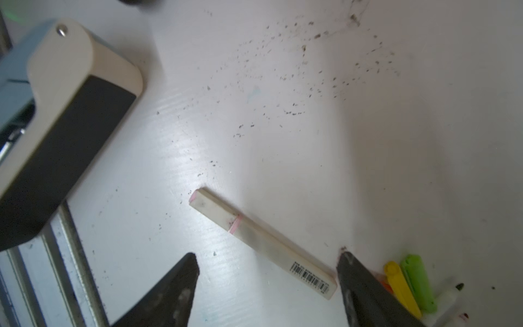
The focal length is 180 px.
(1) The stapler closer than 20 cm to the fingertips? Return a boolean.
Solution: True
